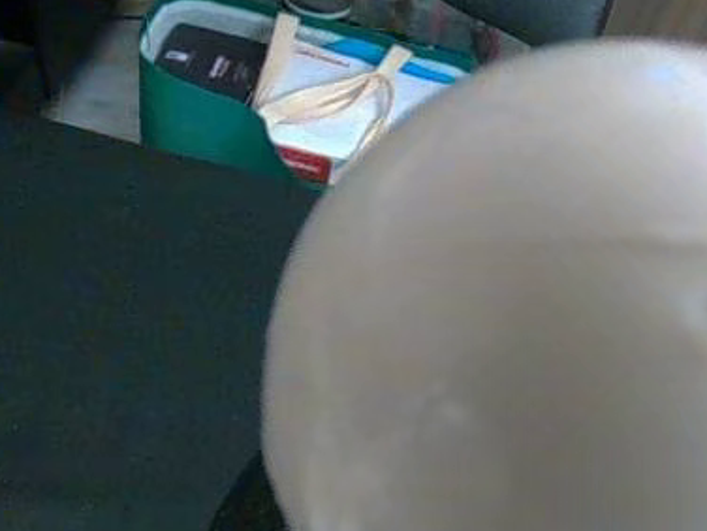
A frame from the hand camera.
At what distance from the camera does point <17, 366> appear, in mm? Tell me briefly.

Point <17, 366> lies at roughly 400mm from the camera.

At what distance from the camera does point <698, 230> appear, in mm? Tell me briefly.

Point <698, 230> lies at roughly 67mm from the camera.

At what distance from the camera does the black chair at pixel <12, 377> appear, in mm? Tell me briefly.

The black chair at pixel <12, 377> lies at roughly 395mm from the camera.

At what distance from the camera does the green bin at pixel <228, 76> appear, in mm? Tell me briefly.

The green bin at pixel <228, 76> lies at roughly 849mm from the camera.

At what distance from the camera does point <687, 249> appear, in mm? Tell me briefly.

Point <687, 249> lies at roughly 67mm from the camera.

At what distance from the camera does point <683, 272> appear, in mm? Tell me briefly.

Point <683, 272> lies at roughly 66mm from the camera.

